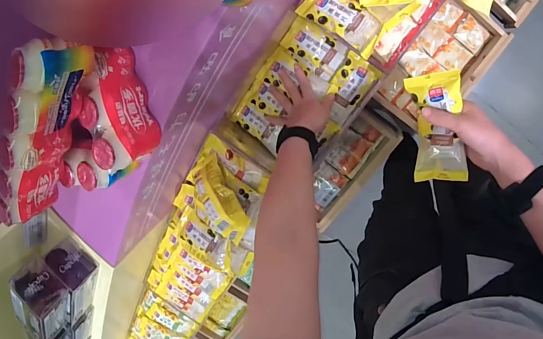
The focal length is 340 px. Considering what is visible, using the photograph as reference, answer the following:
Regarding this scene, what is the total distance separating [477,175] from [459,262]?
0.11 m

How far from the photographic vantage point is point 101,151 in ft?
1.03

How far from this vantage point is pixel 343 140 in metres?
0.84

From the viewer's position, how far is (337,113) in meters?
0.59

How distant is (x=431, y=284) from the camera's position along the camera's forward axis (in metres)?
0.34

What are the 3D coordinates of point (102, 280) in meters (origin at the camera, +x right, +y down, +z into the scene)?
(-0.319, 0.201, 0.545)

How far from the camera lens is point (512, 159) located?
0.29m

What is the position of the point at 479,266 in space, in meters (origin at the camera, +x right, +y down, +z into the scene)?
(0.232, 0.119, 0.329)

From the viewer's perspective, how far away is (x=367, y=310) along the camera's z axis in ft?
1.39

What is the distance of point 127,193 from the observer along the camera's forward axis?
44.2 cm

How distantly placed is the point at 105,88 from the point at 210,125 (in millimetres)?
282

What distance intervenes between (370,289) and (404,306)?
0.09 metres

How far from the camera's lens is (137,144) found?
344mm

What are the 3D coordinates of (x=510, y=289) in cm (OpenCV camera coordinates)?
(26.0, 14.7, 29.9)

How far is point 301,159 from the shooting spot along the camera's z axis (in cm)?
44.0
